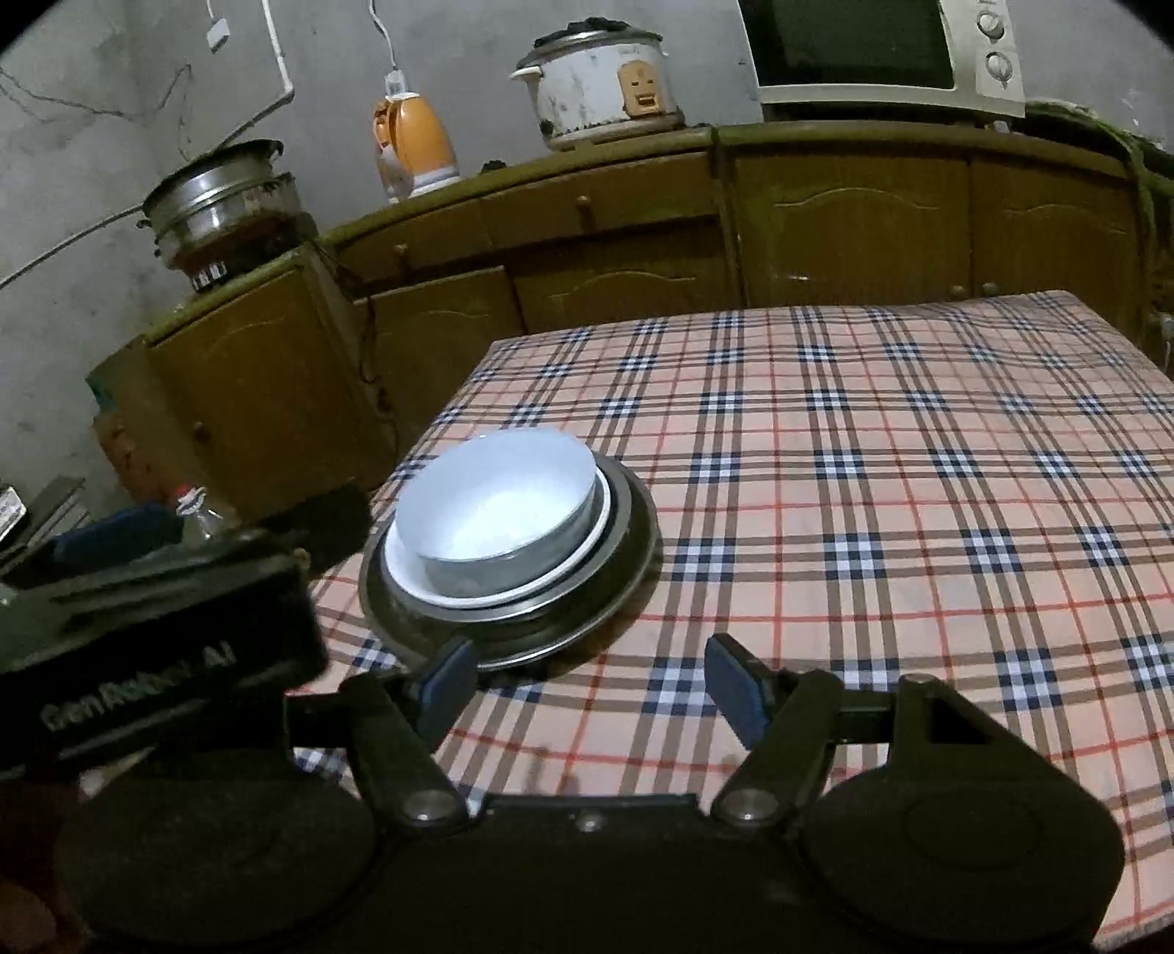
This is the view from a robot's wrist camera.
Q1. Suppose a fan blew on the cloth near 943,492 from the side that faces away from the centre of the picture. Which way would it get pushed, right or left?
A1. left

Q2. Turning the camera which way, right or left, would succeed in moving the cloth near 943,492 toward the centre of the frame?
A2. right

